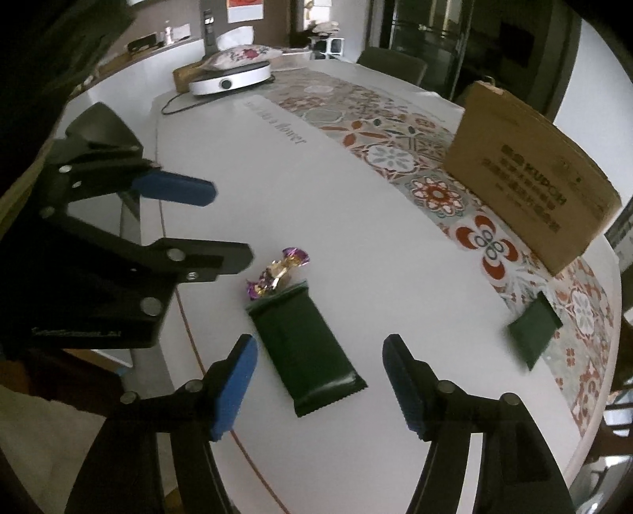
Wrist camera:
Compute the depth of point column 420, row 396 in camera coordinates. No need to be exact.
7cm
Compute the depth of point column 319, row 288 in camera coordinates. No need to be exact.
20cm
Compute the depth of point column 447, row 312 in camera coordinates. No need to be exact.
19cm
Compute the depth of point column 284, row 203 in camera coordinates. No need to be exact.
25cm
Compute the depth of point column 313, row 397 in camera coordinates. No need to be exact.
14cm
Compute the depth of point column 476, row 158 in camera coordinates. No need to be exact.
24cm
